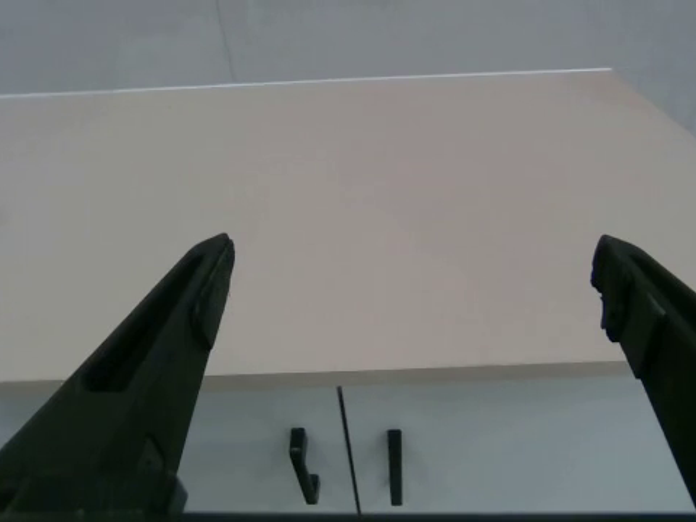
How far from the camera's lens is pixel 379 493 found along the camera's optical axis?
18.77 inches

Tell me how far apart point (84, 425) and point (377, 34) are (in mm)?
784

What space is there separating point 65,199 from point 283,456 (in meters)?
0.371

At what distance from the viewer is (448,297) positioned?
398 mm

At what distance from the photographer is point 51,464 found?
6.3 cm

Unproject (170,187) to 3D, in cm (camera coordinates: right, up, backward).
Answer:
(-19.9, 8.2, -54.6)

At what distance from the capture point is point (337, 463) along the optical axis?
0.446m

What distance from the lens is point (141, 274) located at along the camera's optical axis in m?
0.451

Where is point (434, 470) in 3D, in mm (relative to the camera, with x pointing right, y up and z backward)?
(81, -197, -438)

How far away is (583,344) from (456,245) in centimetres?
14.6

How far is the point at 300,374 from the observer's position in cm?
35.9

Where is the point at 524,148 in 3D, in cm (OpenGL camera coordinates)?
(21.2, 13.5, -55.2)

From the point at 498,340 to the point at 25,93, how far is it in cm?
88.4

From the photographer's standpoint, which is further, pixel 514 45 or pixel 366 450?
pixel 514 45

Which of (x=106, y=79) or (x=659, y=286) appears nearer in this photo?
(x=659, y=286)

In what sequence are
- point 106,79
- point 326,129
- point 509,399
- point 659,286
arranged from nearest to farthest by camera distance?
point 659,286 → point 509,399 → point 326,129 → point 106,79

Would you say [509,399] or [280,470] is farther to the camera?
[280,470]

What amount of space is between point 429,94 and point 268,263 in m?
0.374

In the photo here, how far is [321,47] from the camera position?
0.765 metres

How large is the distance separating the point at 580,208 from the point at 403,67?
1.414ft

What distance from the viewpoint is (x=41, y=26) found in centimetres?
76.7

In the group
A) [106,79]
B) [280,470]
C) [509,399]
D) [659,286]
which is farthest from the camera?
[106,79]

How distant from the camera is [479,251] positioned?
434mm
